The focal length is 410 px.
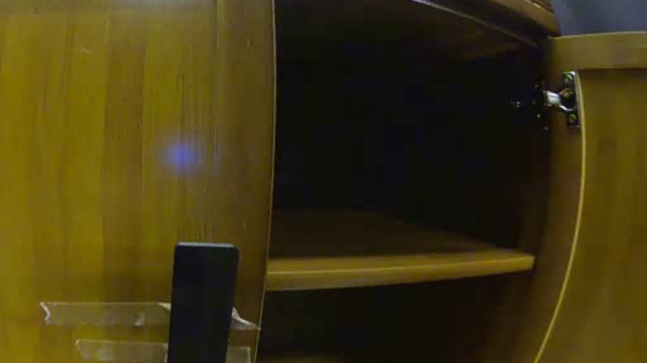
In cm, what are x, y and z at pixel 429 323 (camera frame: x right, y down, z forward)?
(14.8, 19.5, 48.1)

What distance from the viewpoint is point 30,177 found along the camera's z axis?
16.3cm

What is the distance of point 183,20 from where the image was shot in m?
0.190

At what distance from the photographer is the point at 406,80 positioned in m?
0.522

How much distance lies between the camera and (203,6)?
194mm

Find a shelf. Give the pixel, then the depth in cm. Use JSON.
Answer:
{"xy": [384, 260], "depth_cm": 29.3}

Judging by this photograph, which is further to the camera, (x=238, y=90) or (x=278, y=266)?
(x=278, y=266)

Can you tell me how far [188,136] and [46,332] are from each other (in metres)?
0.153

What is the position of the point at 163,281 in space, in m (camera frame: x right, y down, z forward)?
(-0.086, 0.063, 0.202)

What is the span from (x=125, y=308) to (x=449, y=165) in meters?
0.381

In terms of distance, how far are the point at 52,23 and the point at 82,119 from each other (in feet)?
0.206

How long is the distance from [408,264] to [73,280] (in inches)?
8.75

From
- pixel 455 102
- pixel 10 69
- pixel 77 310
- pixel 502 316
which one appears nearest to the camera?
pixel 10 69

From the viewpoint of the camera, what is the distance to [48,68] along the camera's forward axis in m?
0.161

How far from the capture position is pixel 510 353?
343mm

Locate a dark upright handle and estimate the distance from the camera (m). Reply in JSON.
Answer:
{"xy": [199, 344], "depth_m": 0.191}

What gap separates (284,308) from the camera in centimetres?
62.0

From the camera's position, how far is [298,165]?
59.9 centimetres

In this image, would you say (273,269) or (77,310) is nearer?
(77,310)
